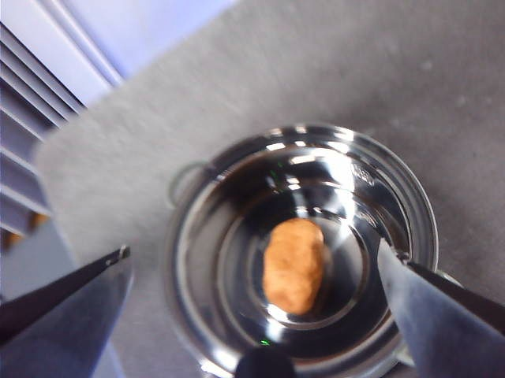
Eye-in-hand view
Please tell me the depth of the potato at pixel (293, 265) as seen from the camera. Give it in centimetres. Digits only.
32.5

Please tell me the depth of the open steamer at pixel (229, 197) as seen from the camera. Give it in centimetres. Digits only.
38.7

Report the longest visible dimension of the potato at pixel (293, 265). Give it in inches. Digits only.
3.5

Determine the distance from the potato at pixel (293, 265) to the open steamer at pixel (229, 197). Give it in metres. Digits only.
0.109

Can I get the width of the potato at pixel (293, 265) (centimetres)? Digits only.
5.9

